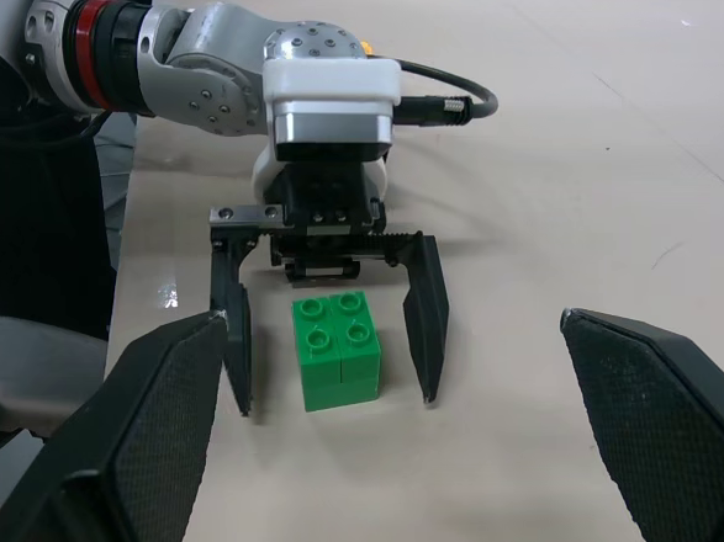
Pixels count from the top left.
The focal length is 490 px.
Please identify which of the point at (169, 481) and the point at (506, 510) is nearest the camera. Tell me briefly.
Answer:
The point at (169, 481) is nearer the lens.
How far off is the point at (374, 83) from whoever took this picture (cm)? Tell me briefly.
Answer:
The point at (374, 83) sits about 17.0 cm away.
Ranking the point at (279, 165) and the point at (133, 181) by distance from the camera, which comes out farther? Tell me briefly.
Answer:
The point at (133, 181), I'd say.
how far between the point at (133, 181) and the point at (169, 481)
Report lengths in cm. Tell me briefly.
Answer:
Close to 27.4 cm.
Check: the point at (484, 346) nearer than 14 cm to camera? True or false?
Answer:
False.
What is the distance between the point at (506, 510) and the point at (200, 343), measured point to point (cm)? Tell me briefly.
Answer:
Around 14.0 cm.
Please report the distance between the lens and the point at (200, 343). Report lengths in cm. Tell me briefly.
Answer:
Its depth is about 8.4 cm.
